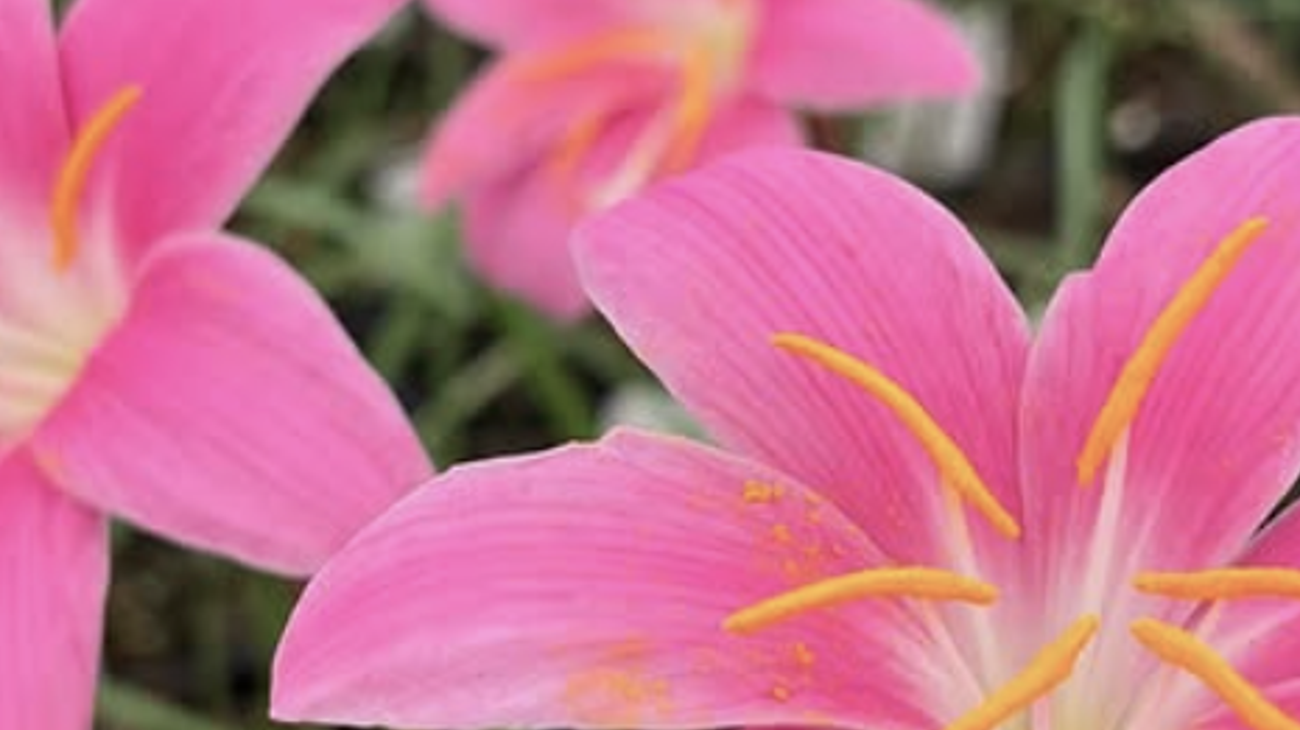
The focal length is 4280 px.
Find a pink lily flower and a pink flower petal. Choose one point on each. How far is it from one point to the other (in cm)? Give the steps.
Pink lily flower: pixel (1038, 692), depth: about 22.2 cm
Pink flower petal: pixel (599, 602), depth: about 22.8 cm
Difference across the image: about 2.3 cm
Depth difference = 22.8 - 22.2 = 0.6 cm
Straight-line distance = sqrt(difference across the image^2 + depth difference^2) = sqrt(2.3^2 + 0.6^2) = 2.4 cm
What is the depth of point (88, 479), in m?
0.260
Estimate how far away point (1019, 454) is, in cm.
24.5
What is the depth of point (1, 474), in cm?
26.8
